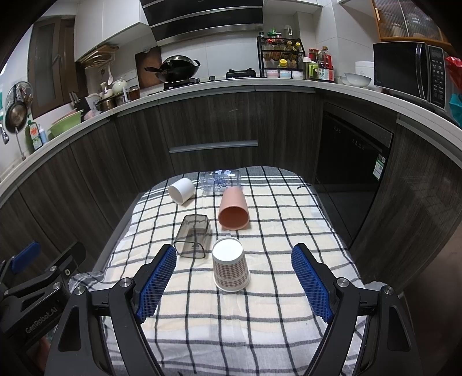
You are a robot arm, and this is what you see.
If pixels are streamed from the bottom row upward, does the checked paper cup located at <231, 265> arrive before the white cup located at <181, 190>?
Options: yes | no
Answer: yes
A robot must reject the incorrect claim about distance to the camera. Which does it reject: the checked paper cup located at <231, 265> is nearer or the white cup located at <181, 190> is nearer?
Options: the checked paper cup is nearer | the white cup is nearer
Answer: the white cup is nearer
